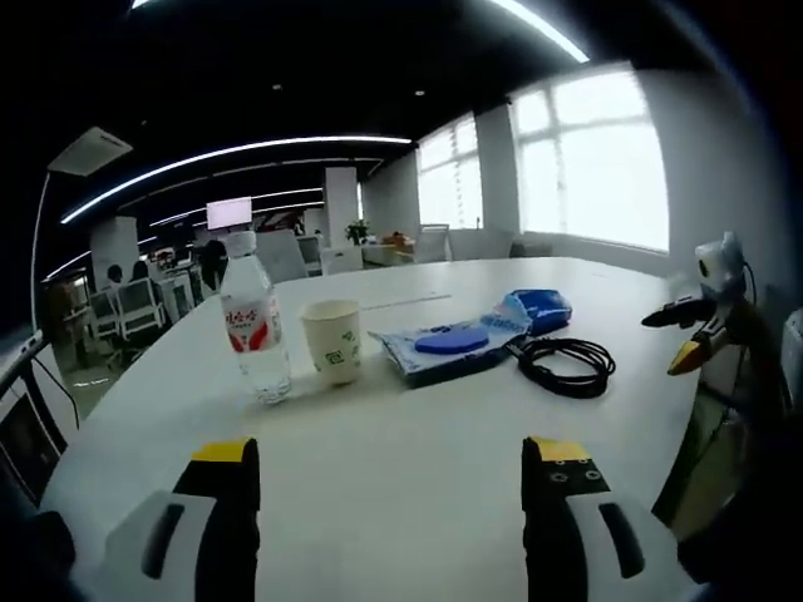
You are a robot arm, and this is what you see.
the cup real-world length: 4.0 inches
the cup_width: 2.2 inches
the cup camera range: 10.4 inches
farther of the white worktop and the blue case: The blue case
more distant: the bottle or the flat pouch: The flat pouch
